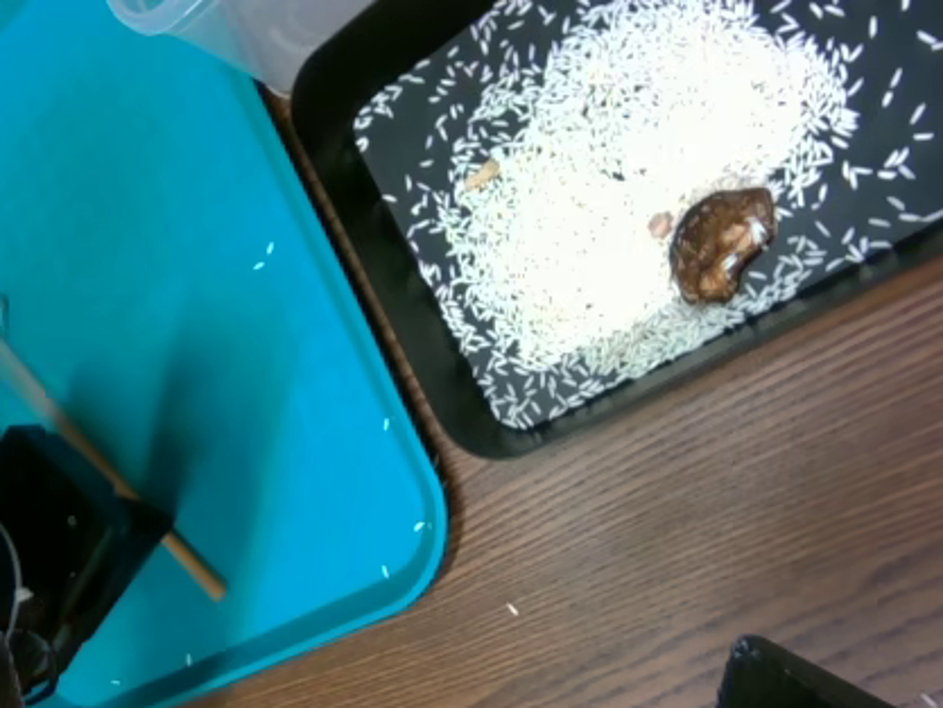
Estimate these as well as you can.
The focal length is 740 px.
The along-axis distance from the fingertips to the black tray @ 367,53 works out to 10.8 inches.
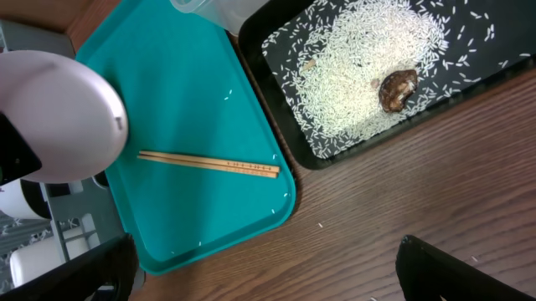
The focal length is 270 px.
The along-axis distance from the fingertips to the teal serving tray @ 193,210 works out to 9.8 inches.
